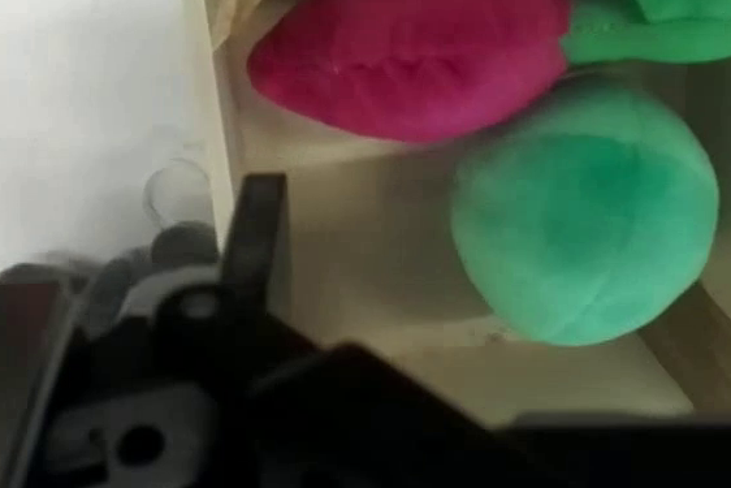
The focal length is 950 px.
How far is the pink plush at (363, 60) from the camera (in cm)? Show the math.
True size ≈ 7.3 cm
Edge pixels: (249, 71), (560, 42)
Size in the image = √((560 − 249)² + (71 − 42)²) = 312 px
Distance = focal length × true size ÷ size in the image = 950 × 7.3 ÷ 312 = 22.2 cm
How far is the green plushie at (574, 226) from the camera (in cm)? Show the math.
True size ≈ 6.3 cm
Edge pixels: (482, 296), (694, 136)
Size in the image = √((694 − 482)² + (296 − 136)²) = 266 px
Distance = focal length × true size ÷ size in the image = 950 × 6.3 ÷ 266 = 22.5 cm
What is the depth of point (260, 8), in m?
0.226
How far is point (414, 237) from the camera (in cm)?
27.9
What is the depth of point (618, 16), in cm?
21.0
